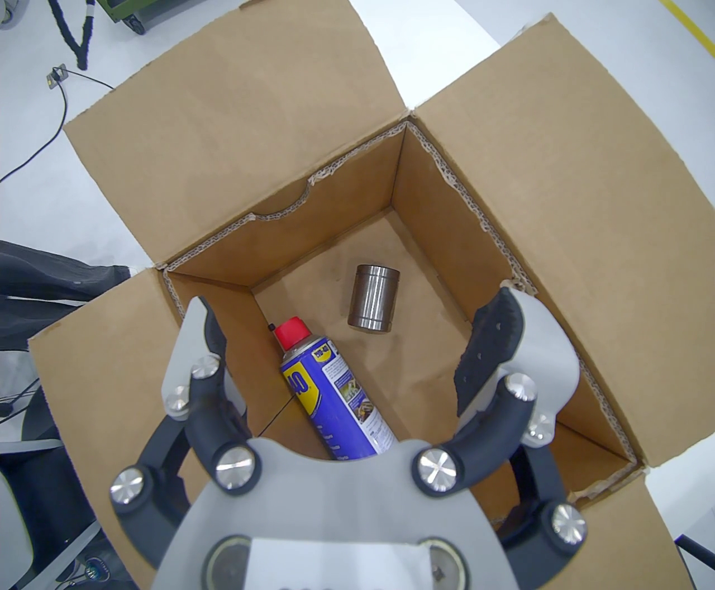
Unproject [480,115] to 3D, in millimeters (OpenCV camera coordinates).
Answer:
(98, -124, 182)

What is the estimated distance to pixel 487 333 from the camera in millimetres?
91

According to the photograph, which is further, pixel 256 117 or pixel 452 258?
pixel 452 258

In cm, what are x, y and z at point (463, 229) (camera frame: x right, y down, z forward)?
(9.9, -4.8, 21.9)

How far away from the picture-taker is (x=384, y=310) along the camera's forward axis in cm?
29.2

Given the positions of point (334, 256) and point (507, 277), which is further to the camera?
point (334, 256)

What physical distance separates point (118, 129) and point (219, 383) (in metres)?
0.229

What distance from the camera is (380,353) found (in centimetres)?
33.1

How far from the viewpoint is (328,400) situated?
0.882 ft

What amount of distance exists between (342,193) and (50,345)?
263 mm

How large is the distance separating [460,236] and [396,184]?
0.329 ft

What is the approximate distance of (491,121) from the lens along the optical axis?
7.10 inches

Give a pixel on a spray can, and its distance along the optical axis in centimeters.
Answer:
[335,396], 26.9 centimeters

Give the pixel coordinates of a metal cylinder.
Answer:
(373, 299)

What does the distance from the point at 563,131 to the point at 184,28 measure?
5.867 feet

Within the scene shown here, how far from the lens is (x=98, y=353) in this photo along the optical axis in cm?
19.0

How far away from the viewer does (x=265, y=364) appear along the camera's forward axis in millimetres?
266

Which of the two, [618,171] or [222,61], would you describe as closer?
[618,171]

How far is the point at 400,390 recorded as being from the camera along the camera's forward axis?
32.5 cm
